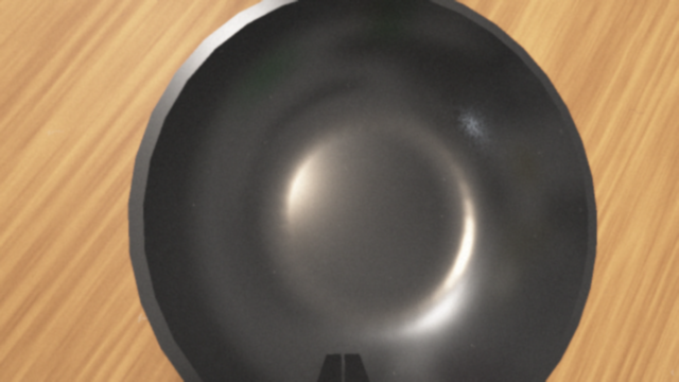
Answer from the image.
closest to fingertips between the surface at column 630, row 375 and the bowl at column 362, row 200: The bowl
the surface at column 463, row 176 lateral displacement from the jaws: Right by 40 millimeters
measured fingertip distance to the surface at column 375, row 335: 19 millimeters
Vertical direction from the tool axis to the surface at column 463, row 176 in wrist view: Up
